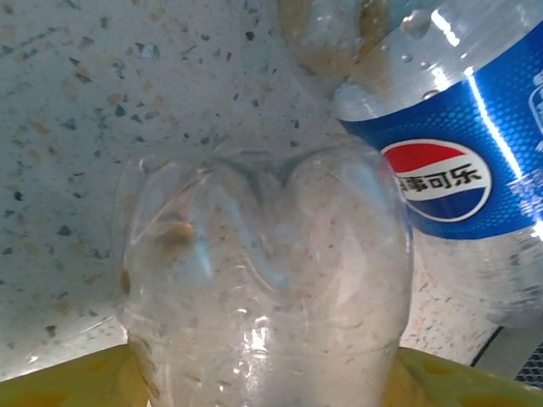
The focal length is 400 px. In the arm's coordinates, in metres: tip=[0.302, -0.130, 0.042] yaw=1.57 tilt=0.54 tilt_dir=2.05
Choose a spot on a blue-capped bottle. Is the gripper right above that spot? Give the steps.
Blue-capped bottle: at (454, 70)
Going straight down, the gripper lands at: (262, 369)
Error right in the image ≈ 0.035 m
Error up in the image ≈ 0.065 m
Image right, in the arm's axes = (cos(yaw), sin(yaw)) = (cos(1.57), sin(1.57)) = (0.001, 1.000)
Image up, in the arm's axes = (-sin(yaw), cos(yaw)) = (-1.000, 0.001)
Move = error right × image right + error up × image up = 0.035 × (0.001, 1.000) + 0.065 × (-1.000, 0.001) = (-0.065, 0.035) m
New position = tip + move = (0.302, -0.130) + (-0.065, 0.035) = (0.237, -0.095) m
Distance to move = √((-0.065)² + 0.035²) = 0.074 m
Lined up (within 0.02 m)? 0.074 ≥ 0.02, so no
